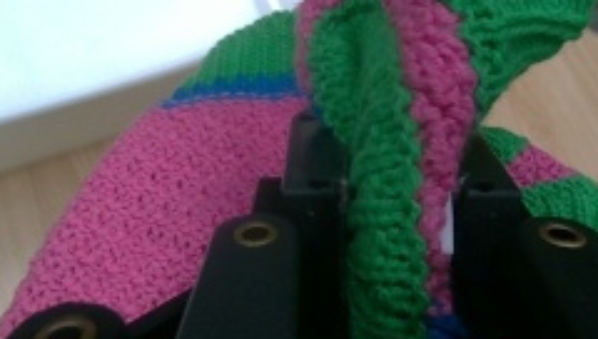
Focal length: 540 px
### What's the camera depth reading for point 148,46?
about 318mm

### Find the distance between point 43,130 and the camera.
about 249mm

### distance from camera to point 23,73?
about 301mm

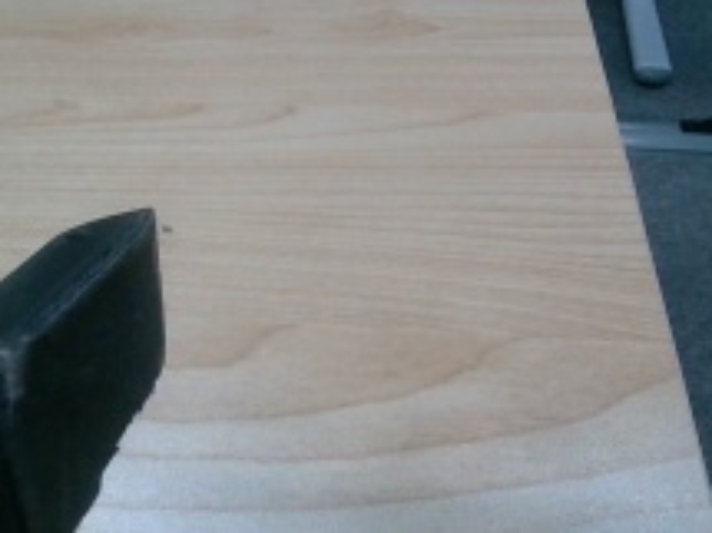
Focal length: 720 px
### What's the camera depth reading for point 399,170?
about 230mm

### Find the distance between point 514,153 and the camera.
about 233mm

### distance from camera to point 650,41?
about 1201mm

